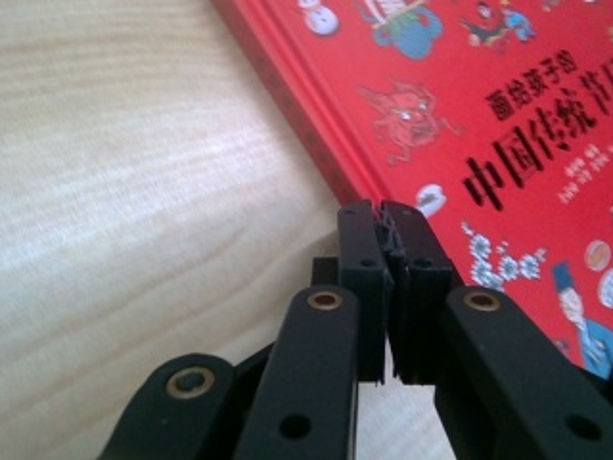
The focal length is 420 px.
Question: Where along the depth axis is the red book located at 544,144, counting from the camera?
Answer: Close to 135 mm.

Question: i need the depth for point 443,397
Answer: About 73 mm from the camera.

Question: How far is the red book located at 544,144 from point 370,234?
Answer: About 90 mm, straight-line.

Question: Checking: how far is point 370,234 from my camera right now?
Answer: Around 84 mm.

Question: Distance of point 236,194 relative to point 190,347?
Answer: Around 38 mm, point to point.

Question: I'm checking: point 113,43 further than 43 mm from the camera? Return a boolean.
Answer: True

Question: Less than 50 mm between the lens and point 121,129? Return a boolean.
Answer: False

